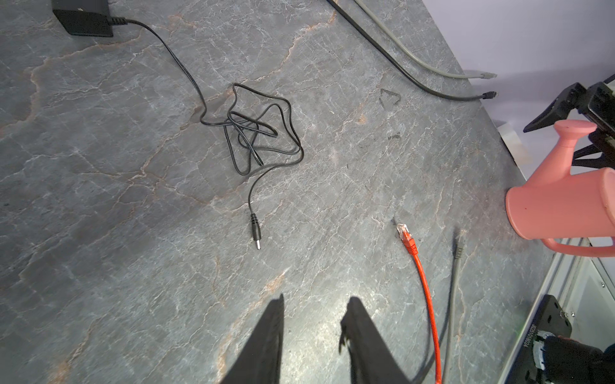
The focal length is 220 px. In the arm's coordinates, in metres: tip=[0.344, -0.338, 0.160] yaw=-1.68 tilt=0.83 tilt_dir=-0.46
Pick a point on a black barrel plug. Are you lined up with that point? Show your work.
Black barrel plug: pixel (255, 231)
Going straight down, the gripper lands at: (259, 283)
Gap right in the image: about -0.008 m
Gap up in the image: about 0.048 m
Image right, in the arm's axes = (cos(yaw), sin(yaw)) = (cos(-1.68), sin(-1.68)) = (-0.109, -0.994)
Image up, in the arm's axes = (-sin(yaw), cos(yaw)) = (0.994, -0.109)
Move = gap right * image right + gap up * image up = -0.008 * (-0.109, -0.994) + 0.048 * (0.994, -0.109) = (0.049, 0.003) m
Goal = tip + move = (0.344, -0.338) + (0.049, 0.003) = (0.393, -0.335) m
Distance to move = sqrt(0.049^2 + 0.003^2) = 0.049 m
Lined up (within 0.02 m)? 0.049 >= 0.02, so no
